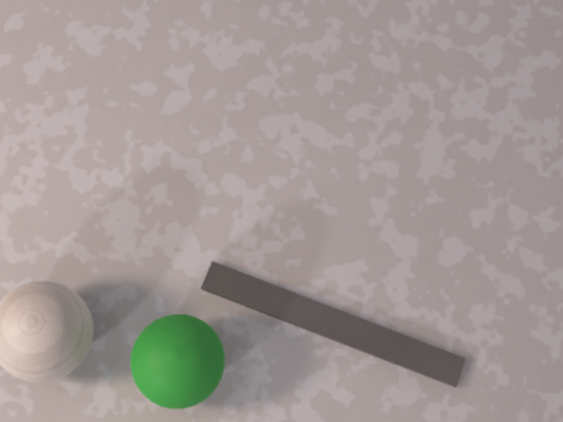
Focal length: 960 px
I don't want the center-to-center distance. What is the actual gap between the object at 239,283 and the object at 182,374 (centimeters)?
2.0 centimetres
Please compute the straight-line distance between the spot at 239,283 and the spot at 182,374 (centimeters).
6.1 centimetres
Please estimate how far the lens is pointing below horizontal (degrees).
73 degrees
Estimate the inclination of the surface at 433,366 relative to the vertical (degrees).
90 degrees
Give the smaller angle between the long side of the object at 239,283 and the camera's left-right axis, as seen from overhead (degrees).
21 degrees
